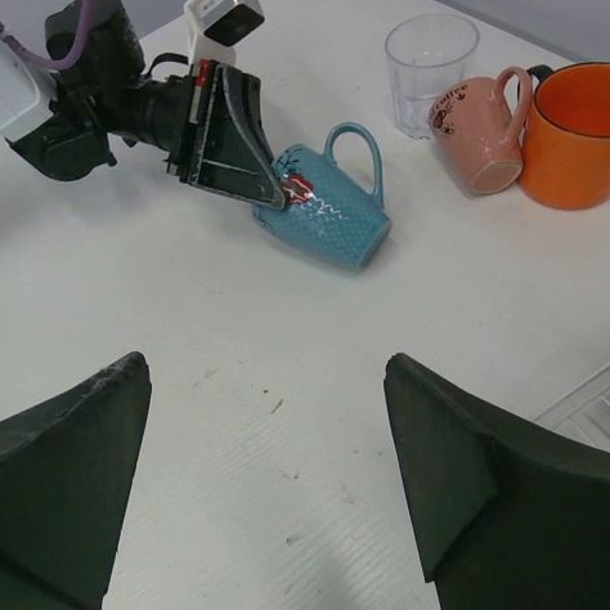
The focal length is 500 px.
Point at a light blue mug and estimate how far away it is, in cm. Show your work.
Position in the image: (337, 223)
Edge pixels: (307, 251), (364, 127)
Apparent size = sqrt((364 - 307)**2 + (251 - 127)**2) = 136 px
True size ~ 12.0 cm
Distance = focal length * true size / apparent size = 500 * 12.0 / 136 = 44.1 cm
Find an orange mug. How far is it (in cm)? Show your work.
Position in the image: (595, 111)
Edge pixels: (584, 207), (600, 64)
Apparent size = sqrt((600 - 584)**2 + (207 - 64)**2) = 144 px
True size ~ 11.3 cm
Distance = focal length * true size / apparent size = 500 * 11.3 / 144 = 39.2 cm
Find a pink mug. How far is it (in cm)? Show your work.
Position in the image: (471, 121)
Edge pixels: (466, 80), (522, 169)
Apparent size = sqrt((522 - 466)**2 + (169 - 80)**2) = 105 px
True size ~ 9.4 cm
Distance = focal length * true size / apparent size = 500 * 9.4 / 105 = 44.8 cm
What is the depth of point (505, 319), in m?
0.393
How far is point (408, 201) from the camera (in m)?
0.477
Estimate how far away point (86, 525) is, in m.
0.099
